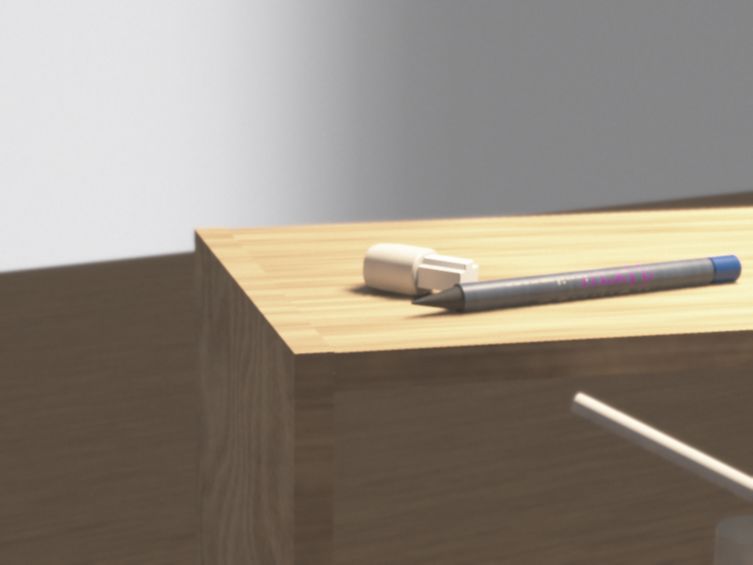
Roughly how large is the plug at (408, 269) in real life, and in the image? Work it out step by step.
Physical size ≈ 3.6 cm
Edge pixels: (363, 263), (477, 280)
Size in pixels = sqrt((477 - 363)^2 + (280 - 263)^2) = 115 px
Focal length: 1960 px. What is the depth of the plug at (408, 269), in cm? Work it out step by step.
Distance from the camera = focal length * physical size / size in pixels = 1960 * 3.6 / 115 = 61.4 cm
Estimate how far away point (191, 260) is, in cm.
545.7
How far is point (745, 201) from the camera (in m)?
6.412
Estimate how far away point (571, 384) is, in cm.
433.8
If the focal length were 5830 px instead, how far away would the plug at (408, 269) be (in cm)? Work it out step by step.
Distance from the camera = focal length * physical size / size in pixels = 5830 * 3.6 / 115 = 182.5 cm
